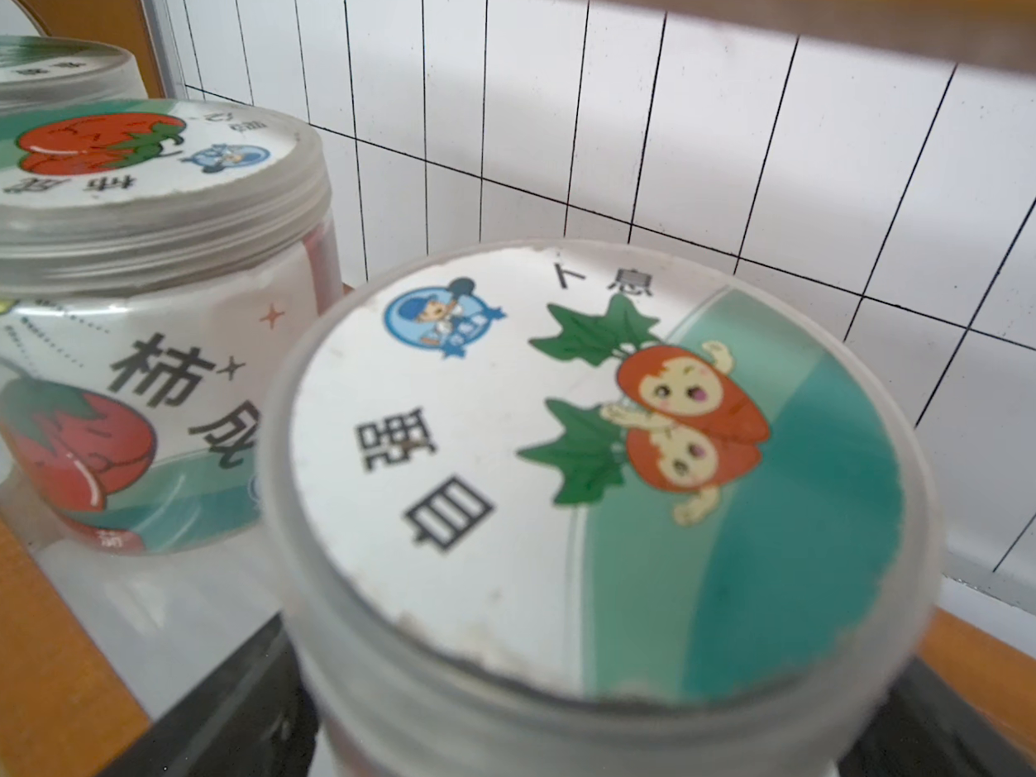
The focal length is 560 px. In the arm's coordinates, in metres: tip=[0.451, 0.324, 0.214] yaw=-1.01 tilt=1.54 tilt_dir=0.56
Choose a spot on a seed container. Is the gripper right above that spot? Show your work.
Seed container: pixel (594, 472)
Spot straight below the gripper: (576, 630)
Error right in the picture ≈ -0.003 m
Error up in the picture ≈ -0.014 m (as if seen from straight overhead; perspective puts the point's pixel above the landing spot)
Picture right, in the arm's axes = (cos(yaw), sin(yaw)) = (cos(-1.01), sin(-1.01)) = (0.532, -0.847)
Picture up, in the arm's axes = (-sin(yaw), cos(yaw)) = (0.847, 0.532)
Move = error right × picture right + error up × picture up = -0.003 × (0.532, -0.847) + (-0.014) × (0.847, 0.532) = (-0.013, -0.005) m
Target = tip + move = (0.451, 0.324) + (-0.013, -0.005) = (0.438, 0.319) m
Distance to move = √((-0.013)² + (-0.005)²) = 0.014 m
Lined up (within 0.02 m)? 0.014 < 0.02, so yes
